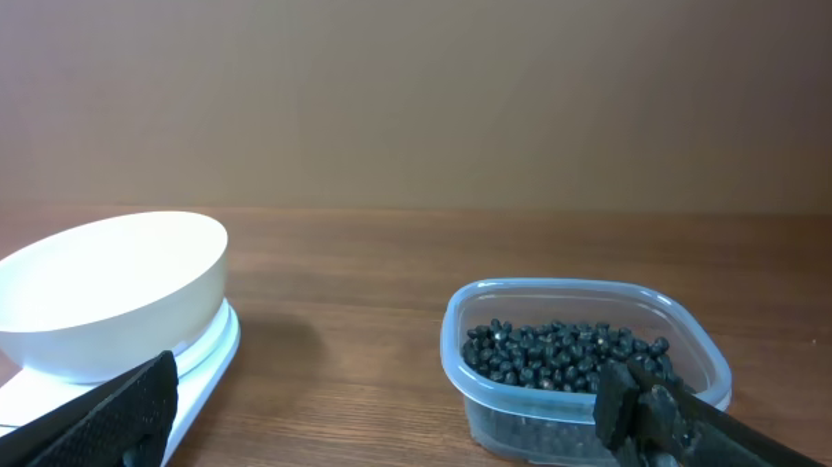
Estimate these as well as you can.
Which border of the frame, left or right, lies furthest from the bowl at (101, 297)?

right

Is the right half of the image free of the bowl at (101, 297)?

yes

